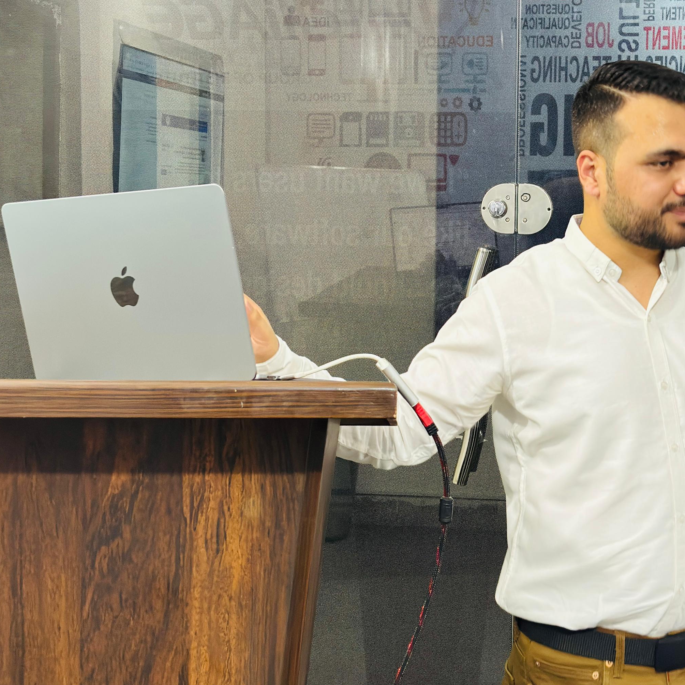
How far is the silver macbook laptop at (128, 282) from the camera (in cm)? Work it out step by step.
Edge pixels: (15, 281), (241, 281)
Actual size ≈ 27.0 cm
Apparent size = 241 − 15 = 226 px
Focal length ≈ 1140 px
Depth = focal length × actual size ÷ apparent size = 1140 × 27.0 ÷ 226 = 136.2 cm
